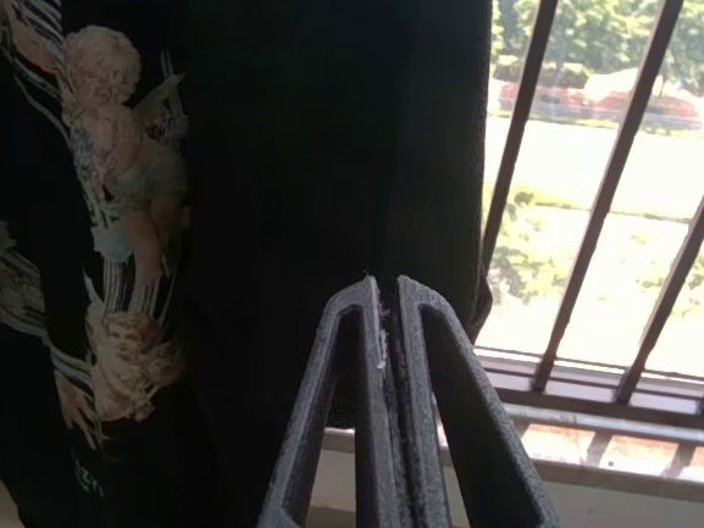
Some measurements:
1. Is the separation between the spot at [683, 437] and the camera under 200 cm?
yes
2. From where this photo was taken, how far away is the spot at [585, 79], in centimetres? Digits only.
99.5
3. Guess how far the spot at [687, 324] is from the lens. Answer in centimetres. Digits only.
120.8
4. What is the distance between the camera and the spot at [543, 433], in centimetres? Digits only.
124.2
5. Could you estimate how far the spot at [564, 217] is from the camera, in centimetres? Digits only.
111.5
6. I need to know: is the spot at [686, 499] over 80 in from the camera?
no
